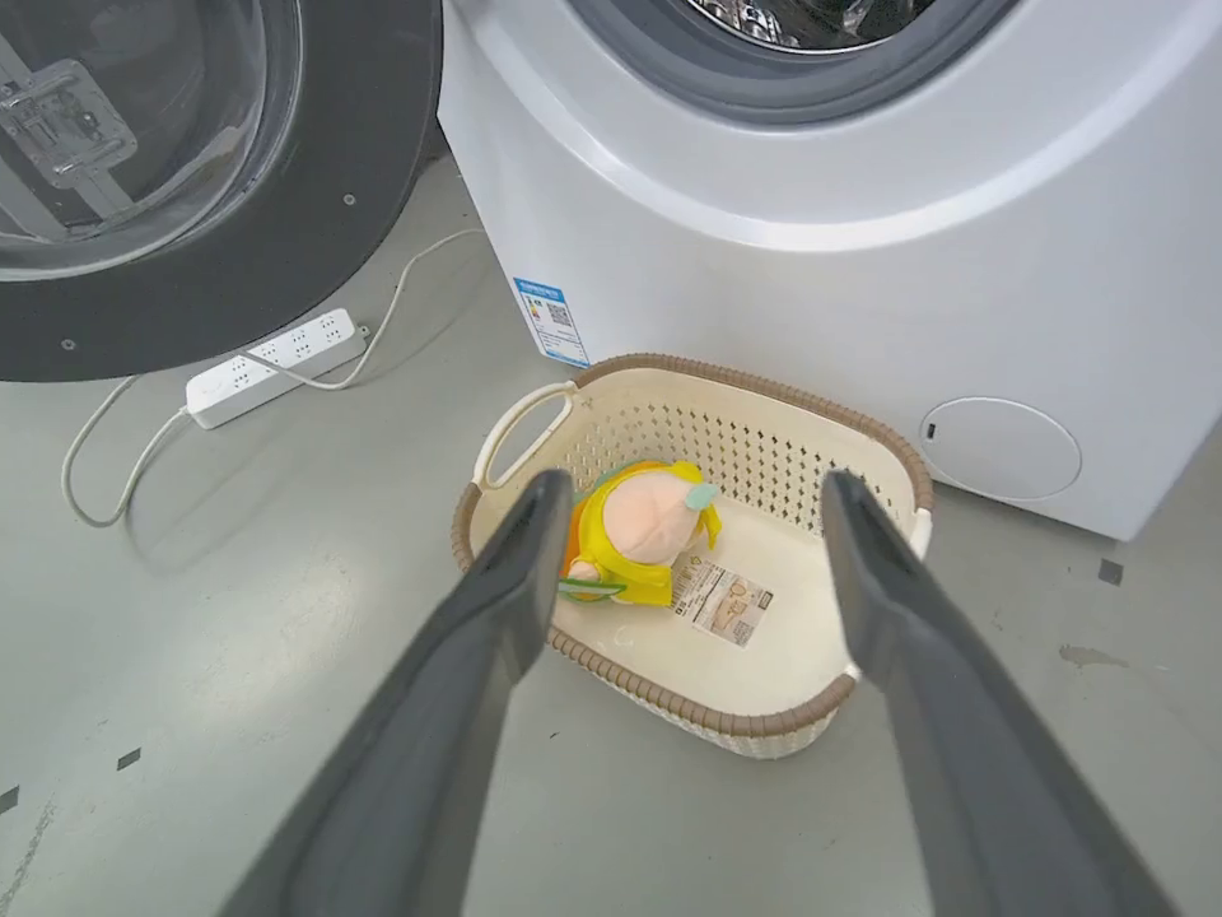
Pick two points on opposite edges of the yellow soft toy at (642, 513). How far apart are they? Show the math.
Real span ≈ 10.4 cm
Edge pixels: (637, 602), (646, 461)
Span in pixels = √((646 − 637)² + (602 − 461)²) = 141 px
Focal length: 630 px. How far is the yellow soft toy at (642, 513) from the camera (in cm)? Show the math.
Depth = focal length × real span ÷ span in pixels = 630 × 10.4 ÷ 141 = 46.5 cm
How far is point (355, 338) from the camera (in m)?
0.867
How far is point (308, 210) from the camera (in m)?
0.438
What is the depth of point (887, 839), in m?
0.406
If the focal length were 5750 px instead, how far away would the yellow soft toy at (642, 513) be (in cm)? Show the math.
Depth = focal length × real span ÷ span in pixels = 5750 × 10.4 ÷ 141 = 424.1 cm
